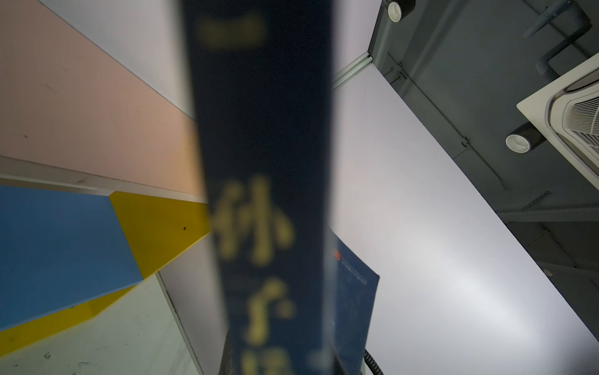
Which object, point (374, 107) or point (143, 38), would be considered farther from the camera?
point (374, 107)

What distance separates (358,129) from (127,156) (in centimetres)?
63.5

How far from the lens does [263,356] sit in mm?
77

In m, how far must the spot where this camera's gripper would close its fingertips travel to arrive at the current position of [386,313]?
0.664

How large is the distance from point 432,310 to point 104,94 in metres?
0.825

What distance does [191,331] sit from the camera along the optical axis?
0.666 m

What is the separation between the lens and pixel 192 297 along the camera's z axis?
685 mm

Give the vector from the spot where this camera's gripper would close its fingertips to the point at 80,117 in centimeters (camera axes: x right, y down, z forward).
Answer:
(-17.1, -10.1, 7.5)

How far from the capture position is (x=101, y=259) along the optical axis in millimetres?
392

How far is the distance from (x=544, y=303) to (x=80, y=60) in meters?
1.045

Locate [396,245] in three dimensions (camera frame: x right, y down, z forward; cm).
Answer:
(31.0, 17.0, 63.7)

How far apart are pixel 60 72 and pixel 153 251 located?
367 millimetres

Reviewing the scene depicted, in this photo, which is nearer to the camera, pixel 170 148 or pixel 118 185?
pixel 118 185

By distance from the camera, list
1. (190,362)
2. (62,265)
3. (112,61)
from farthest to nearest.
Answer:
(190,362), (62,265), (112,61)

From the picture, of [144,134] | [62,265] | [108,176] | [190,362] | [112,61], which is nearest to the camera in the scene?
[108,176]

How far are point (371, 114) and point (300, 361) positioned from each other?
2.374 feet

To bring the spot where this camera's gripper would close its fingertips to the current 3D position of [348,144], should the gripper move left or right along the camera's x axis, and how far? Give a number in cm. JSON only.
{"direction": "right", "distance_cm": 17.7}

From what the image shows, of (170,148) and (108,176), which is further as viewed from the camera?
(170,148)

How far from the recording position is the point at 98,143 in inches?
6.66

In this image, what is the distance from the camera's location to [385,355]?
60.7cm

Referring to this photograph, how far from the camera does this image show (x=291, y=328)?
0.073 metres

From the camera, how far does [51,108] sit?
0.148 m

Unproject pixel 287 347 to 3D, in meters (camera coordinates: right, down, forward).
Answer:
(-0.002, 0.046, 0.064)

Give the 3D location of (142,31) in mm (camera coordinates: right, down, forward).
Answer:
(-216, -203, 299)

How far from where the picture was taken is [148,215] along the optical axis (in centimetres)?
46.4

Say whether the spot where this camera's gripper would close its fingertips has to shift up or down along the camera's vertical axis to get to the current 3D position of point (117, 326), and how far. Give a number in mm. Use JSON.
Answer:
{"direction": "down", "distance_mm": 256}

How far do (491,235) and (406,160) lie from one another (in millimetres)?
303
